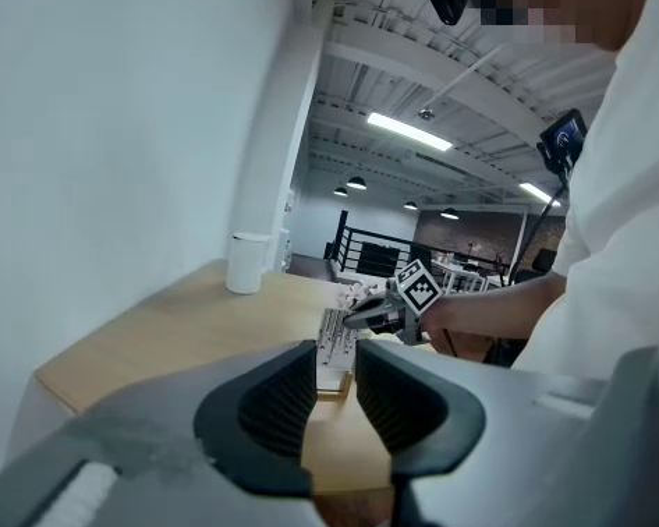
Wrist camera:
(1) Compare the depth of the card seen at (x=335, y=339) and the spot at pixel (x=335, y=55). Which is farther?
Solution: the spot at pixel (x=335, y=55)
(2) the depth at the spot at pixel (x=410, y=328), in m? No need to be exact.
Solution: 0.4 metres
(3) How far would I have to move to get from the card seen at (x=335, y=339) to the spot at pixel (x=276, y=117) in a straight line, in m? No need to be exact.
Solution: 1.4 metres
